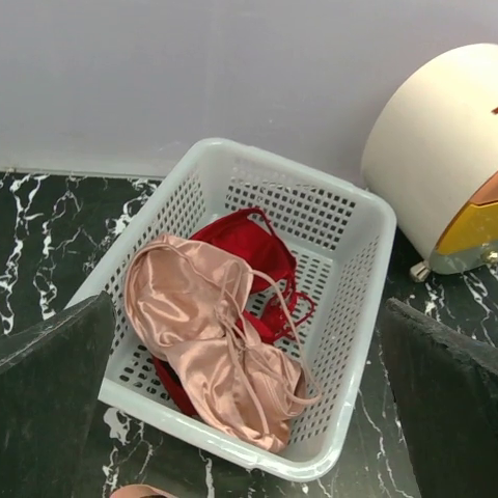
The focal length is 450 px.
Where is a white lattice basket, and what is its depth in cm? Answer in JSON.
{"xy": [333, 220], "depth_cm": 57.6}
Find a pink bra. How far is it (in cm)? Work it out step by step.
Position in the image: (189, 279)
Endpoints: (153, 240), (290, 418)
Size in pixels = sqrt((290 - 153)^2 + (418 - 240)^2) = 225 px
True size ≈ 21.8 cm
Distance = focal length * true size / size in pixels = 450 * 21.8 / 225 = 43.6 cm
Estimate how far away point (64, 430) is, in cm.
11.2
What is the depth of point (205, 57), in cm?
55.2
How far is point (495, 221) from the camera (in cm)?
50.1
